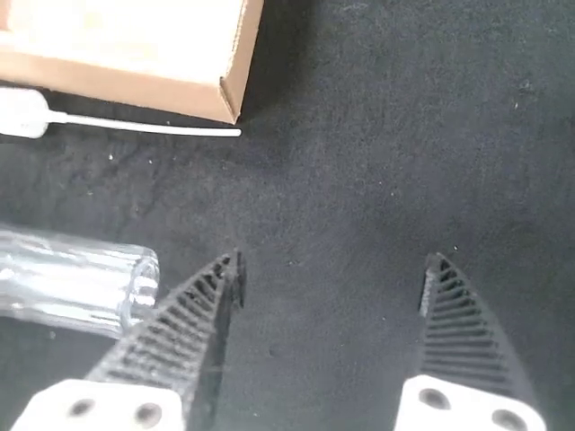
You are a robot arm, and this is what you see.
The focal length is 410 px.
Looking through the camera, point <64, 148> is about 21.5cm away.
Of the two, point <169, 326> and point <429, 57>, the farther is point <429, 57>.
The Euclidean distance from point <236, 72> to point <429, 57> measures 10.0cm.
From where the picture was taken, point <369, 384> is about 19.6cm away.
From the viewpoint of this photo, point <517, 378> is 8.2cm away.
distance from point <169, 326> to point <64, 148> is roughly 15.8cm
From the viewpoint of this photo, point <236, 72> is 17.8cm away.
